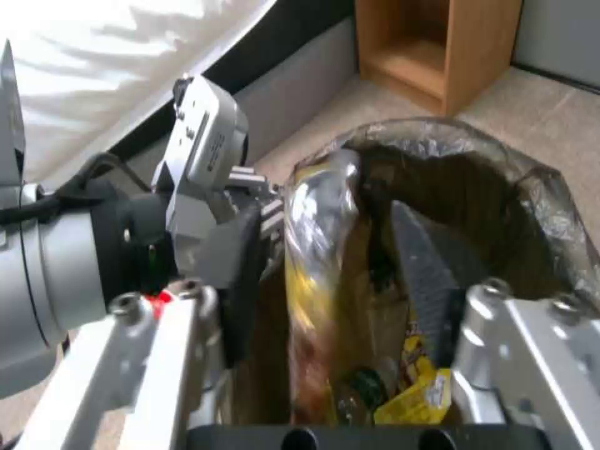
How far does the camera sit from the spot at (240, 59) in cm? Digits only.
86.9
How far does the camera sit from the spot at (545, 54) in cm? Digits only.
93.1
How far does the camera sit from the spot at (488, 25) in cm? Digits only.
83.3
How far does the camera sit from the spot at (315, 62) in cm? Digits only.
101.5
How far does the camera sit from the spot at (519, 135) in cm? Digits only.
78.6
